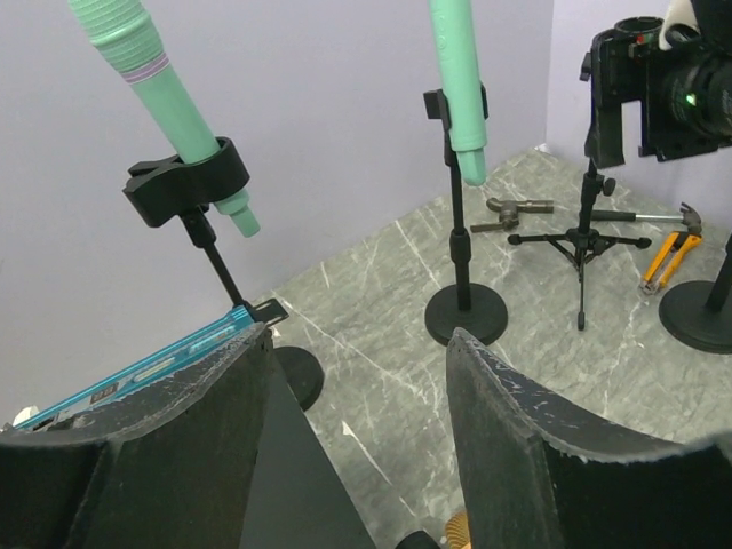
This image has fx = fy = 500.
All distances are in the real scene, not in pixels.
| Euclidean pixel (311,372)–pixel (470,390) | 0.54 m |
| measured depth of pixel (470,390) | 0.11 m |
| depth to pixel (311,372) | 0.63 m |
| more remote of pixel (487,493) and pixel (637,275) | Pixel (637,275) |
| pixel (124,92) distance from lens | 0.55 m |
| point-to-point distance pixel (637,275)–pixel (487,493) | 0.67 m |
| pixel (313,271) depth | 0.79 m |
